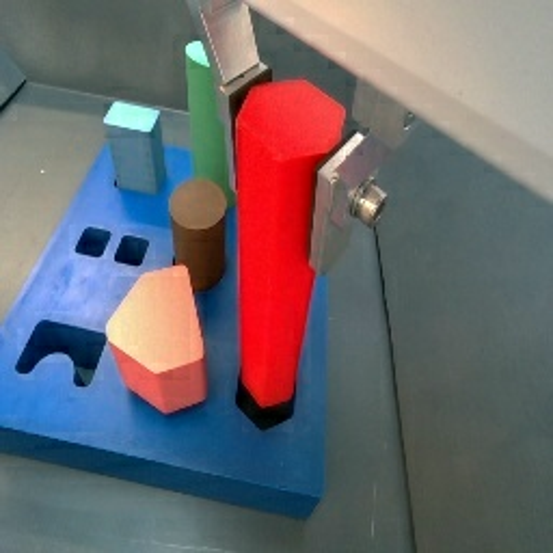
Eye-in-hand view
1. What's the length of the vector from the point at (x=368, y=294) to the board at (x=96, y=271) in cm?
25.2 centimeters
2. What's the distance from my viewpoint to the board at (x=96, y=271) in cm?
26.1 centimeters
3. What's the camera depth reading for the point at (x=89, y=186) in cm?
30.4 centimeters
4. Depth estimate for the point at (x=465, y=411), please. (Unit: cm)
24.5 centimeters
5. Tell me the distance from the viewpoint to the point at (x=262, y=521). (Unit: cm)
23.6 centimeters
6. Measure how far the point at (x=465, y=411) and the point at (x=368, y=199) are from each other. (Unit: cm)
19.5 centimeters
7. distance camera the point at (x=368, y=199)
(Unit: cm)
11.5 centimeters
